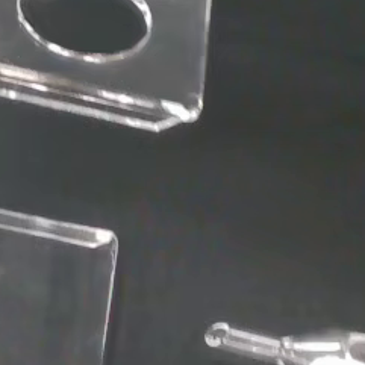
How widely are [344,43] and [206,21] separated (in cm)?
34.0

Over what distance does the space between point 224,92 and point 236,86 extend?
1.1 cm

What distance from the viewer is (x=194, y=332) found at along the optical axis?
1.521 ft

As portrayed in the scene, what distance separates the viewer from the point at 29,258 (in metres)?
0.464

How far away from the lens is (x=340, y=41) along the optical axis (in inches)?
25.18

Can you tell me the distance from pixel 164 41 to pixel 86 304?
7.43 inches

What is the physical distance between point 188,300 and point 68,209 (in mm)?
80

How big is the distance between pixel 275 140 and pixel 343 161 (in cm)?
4.3

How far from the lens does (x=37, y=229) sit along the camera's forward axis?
47.6 cm

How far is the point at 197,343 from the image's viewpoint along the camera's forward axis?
46.0cm

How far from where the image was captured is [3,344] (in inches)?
16.97

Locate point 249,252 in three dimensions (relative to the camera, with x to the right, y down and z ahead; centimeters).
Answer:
(3.6, 3.8, 50.5)

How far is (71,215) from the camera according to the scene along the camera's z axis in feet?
1.604

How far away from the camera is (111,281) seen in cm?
46.8

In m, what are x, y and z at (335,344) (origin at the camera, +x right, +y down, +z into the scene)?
(0.073, 0.078, 0.454)

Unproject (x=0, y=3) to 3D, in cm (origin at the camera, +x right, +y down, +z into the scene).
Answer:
(-5.9, -5.8, 29.4)

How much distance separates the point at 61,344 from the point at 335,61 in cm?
29.3

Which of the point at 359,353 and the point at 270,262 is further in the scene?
the point at 270,262

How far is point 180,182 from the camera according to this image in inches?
20.59
